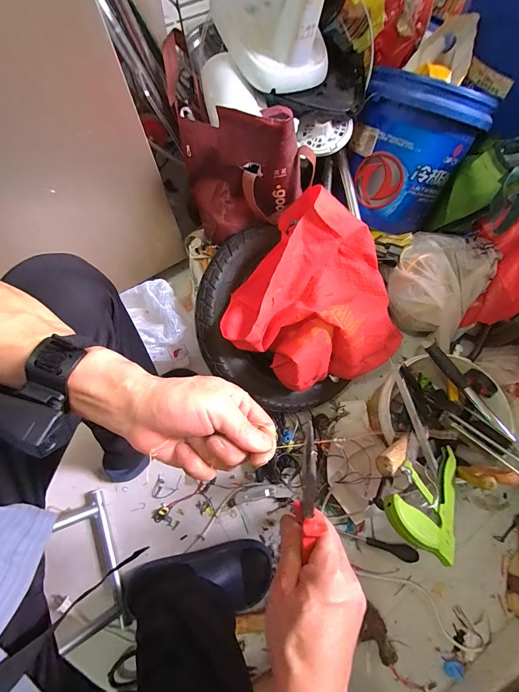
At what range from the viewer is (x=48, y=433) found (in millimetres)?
240

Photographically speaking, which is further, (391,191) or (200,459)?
(391,191)

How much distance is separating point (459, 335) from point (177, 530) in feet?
2.494

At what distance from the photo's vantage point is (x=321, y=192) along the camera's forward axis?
50.7 cm

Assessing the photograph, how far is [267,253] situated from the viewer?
1.885 ft

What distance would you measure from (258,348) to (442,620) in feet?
2.074

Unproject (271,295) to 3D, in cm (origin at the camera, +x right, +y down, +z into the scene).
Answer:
(2.0, -8.4, 52.4)

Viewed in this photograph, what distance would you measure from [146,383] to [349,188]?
2.115ft

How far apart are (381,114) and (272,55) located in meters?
0.236

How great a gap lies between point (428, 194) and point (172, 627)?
0.913m

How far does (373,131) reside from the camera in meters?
0.638

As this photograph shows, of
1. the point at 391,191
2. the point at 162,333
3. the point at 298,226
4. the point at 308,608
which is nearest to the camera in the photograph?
the point at 308,608

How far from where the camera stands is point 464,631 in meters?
0.595

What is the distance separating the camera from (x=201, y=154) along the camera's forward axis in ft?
1.956

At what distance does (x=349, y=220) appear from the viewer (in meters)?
0.544

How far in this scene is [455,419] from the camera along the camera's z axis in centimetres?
60.9

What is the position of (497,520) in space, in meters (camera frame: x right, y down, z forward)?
(0.496, 0.363, 0.655)

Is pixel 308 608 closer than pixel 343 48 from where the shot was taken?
Yes

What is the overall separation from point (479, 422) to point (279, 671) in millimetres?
544

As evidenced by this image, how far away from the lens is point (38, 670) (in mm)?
314

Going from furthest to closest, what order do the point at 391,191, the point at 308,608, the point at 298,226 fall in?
the point at 391,191 → the point at 298,226 → the point at 308,608

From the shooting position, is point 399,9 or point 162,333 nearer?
point 162,333

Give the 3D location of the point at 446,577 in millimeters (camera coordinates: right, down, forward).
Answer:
(369, 458, 622)
